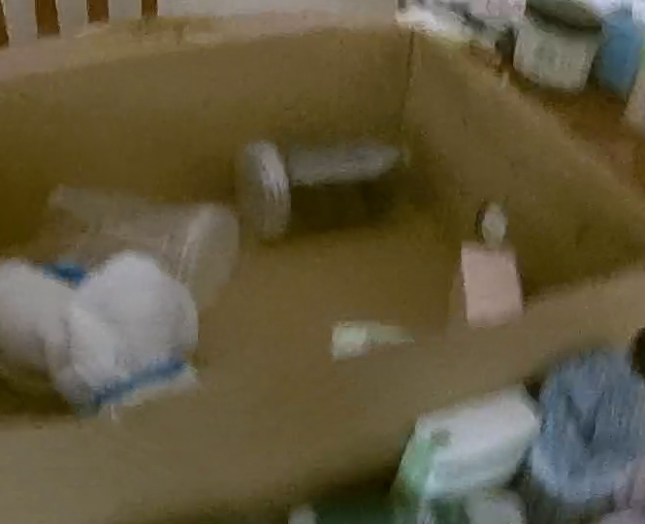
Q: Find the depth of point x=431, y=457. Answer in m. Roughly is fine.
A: 0.23 metres
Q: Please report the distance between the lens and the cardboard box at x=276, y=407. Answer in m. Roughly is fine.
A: 0.20 metres
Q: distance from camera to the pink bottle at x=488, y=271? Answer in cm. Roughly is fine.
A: 34 centimetres
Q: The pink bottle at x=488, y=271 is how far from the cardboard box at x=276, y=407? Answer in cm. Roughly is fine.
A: 17 centimetres
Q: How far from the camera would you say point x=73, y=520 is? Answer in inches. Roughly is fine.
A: 8 inches
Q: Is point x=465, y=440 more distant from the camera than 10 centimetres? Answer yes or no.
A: Yes
